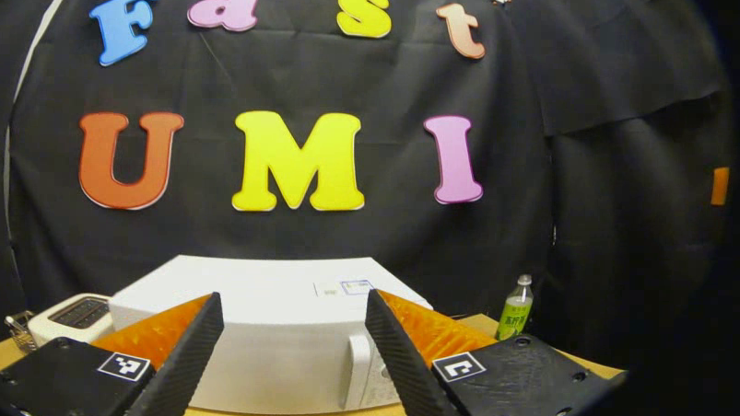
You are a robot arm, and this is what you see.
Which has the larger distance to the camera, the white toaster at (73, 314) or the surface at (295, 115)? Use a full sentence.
In terms of distance to the camera, between the white toaster at (73, 314) and the surface at (295, 115) the larger belongs to the surface at (295, 115).
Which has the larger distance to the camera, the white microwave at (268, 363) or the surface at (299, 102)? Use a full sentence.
In terms of distance to the camera, between the white microwave at (268, 363) and the surface at (299, 102) the larger belongs to the surface at (299, 102).
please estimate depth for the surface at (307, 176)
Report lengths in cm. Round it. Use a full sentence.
The surface at (307, 176) has a depth from the camera of 70cm.
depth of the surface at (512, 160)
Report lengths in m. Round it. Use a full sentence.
From the viewpoint of this photo, the surface at (512, 160) is 0.87m away.
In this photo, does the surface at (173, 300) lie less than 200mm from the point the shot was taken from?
No
